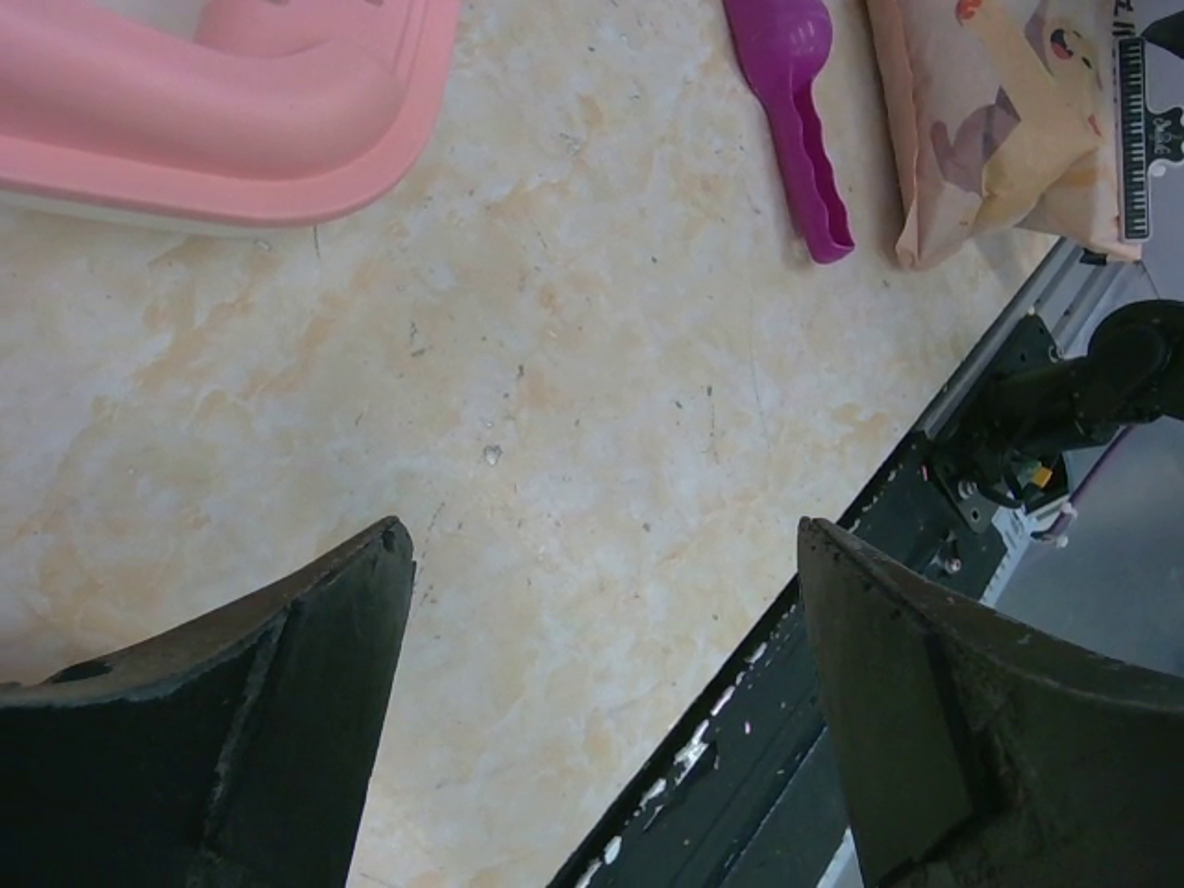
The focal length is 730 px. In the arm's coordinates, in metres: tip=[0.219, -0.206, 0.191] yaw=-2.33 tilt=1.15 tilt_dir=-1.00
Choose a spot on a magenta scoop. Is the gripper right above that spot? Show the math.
Magenta scoop: at (783, 37)
Going straight down, the gripper lands at: (411, 572)
Error right in the image ≈ 0.193 m
Error up in the image ≈ 0.318 m
Image right, in the arm's axes = (cos(yaw), sin(yaw)) = (cos(-2.33), sin(-2.33)) = (-0.688, -0.725)
Image up, in the arm's axes = (-sin(yaw), cos(yaw)) = (0.725, -0.688)
Move = error right × image right + error up × image up = 0.193 × (-0.688, -0.725) + 0.318 × (0.725, -0.688) = (0.098, -0.359) m
Goal = tip + move = (0.219, -0.206) + (0.098, -0.359) = (0.317, -0.565) m
Length of the move = √(0.098² + (-0.359)²) = 0.372 m
Lined up (within 0.02 m)? 0.372 ≥ 0.02, so no
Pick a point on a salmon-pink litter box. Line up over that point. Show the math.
Salmon-pink litter box: at (278, 119)
Going straight down, the gripper lands at: (411, 572)
Error right in the image ≈ -0.070 m
Error up in the image ≈ 0.124 m
Image right, in the arm's axes = (cos(yaw), sin(yaw)) = (cos(-2.33), sin(-2.33)) = (-0.688, -0.725)
Image up, in the arm's axes = (-sin(yaw), cos(yaw)) = (0.725, -0.688)
Move = error right × image right + error up × image up = -0.070 × (-0.688, -0.725) + 0.124 × (0.725, -0.688) = (0.138, -0.035) m
Goal = tip + move = (0.219, -0.206) + (0.138, -0.035) = (0.357, -0.241) m
Length of the move = √(0.138² + (-0.035)²) = 0.142 m
Lined up before the move (within 0.02 m)? 0.142 ≥ 0.02, so no
